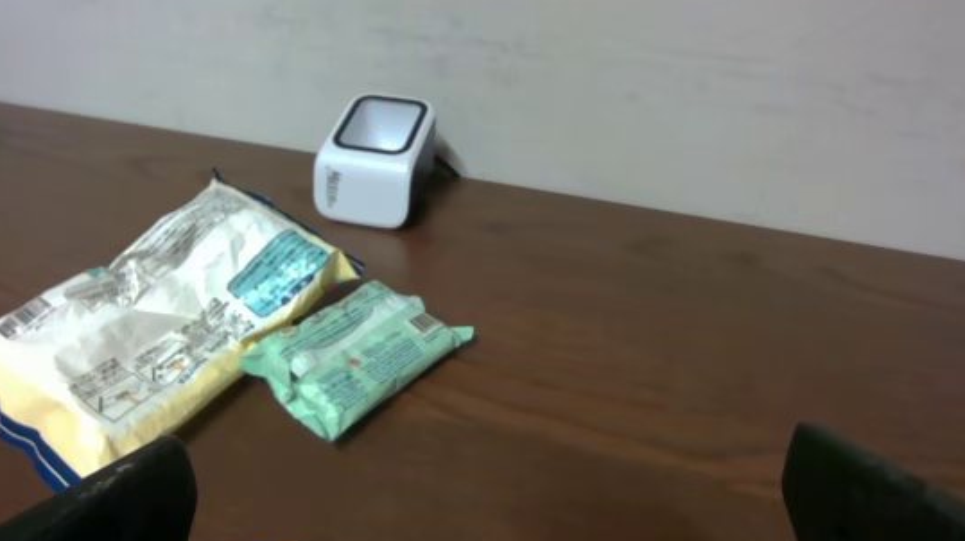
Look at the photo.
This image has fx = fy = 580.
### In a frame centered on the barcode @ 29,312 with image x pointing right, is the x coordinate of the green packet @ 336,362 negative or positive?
positive

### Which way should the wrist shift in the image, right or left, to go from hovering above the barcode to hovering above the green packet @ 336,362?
right

